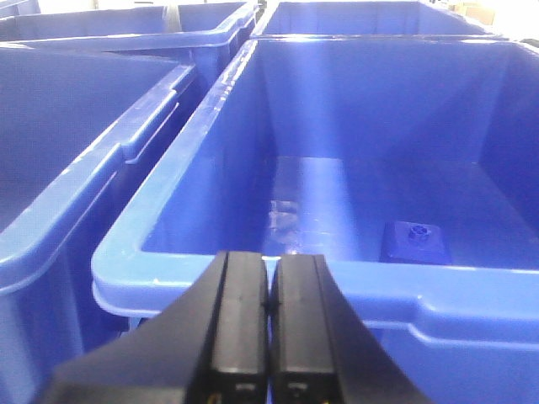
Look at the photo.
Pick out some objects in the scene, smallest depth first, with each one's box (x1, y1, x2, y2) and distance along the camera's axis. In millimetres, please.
1. blue square block: [380, 221, 452, 265]; 355 mm
2. blue plastic bin: [0, 2, 258, 89]; 463 mm
3. blue plastic bin: [0, 48, 200, 404]; 495 mm
4. blue plastic bin: [93, 39, 539, 404]; 611 mm
5. blue plastic bin: [252, 1, 494, 39]; 985 mm

